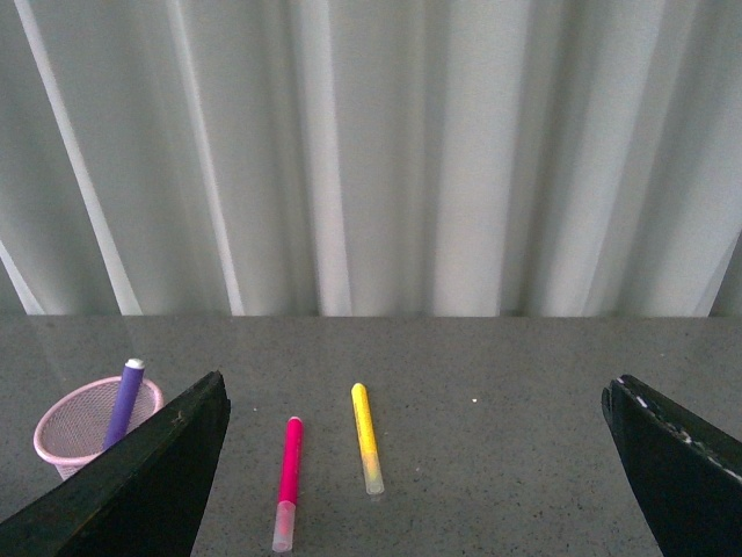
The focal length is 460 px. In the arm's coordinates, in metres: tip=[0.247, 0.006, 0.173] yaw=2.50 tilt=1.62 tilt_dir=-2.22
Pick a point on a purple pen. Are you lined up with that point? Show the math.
Purple pen: at (132, 374)
Where the gripper would land if it went straight down: below the picture
Error right in the picture ≈ -0.185 m
Error up in the picture ≈ 0.186 m
Picture right, in the arm's axes = (cos(yaw), sin(yaw)) = (cos(2.50), sin(2.50)) = (-0.801, 0.598)
Picture up, in the arm's axes = (-sin(yaw), cos(yaw)) = (-0.598, -0.801)
Move = error right × picture right + error up × picture up = -0.185 × (-0.801, 0.598) + 0.186 × (-0.598, -0.801) = (0.037, -0.260) m
New position = tip + move = (0.247, 0.006) + (0.037, -0.260) = (0.284, -0.254) m
Length of the move = √(0.037² + (-0.260)²) = 0.263 m
Lined up (within 0.02 m)? 0.263 ≥ 0.02, so no
